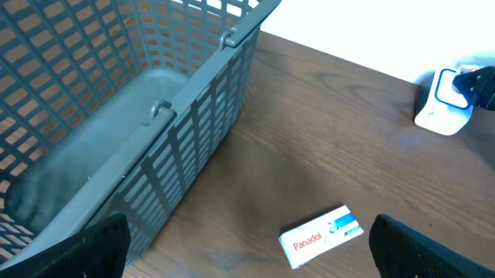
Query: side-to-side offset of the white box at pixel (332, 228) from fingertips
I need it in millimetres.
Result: right by 133
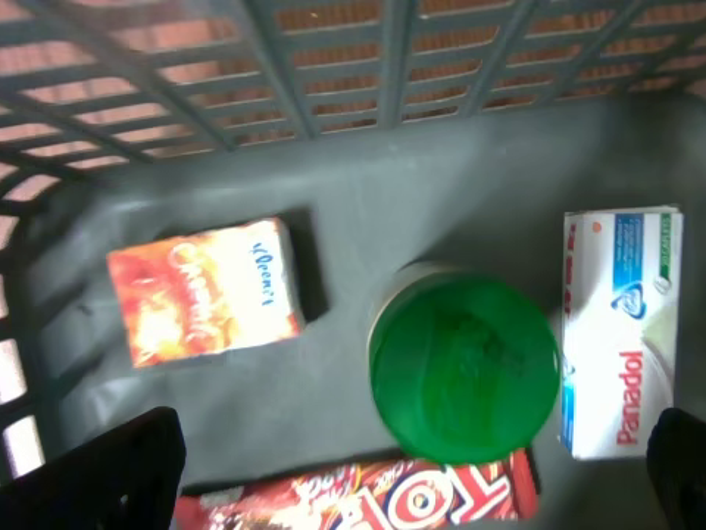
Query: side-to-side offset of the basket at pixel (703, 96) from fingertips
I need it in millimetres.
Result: right by 147
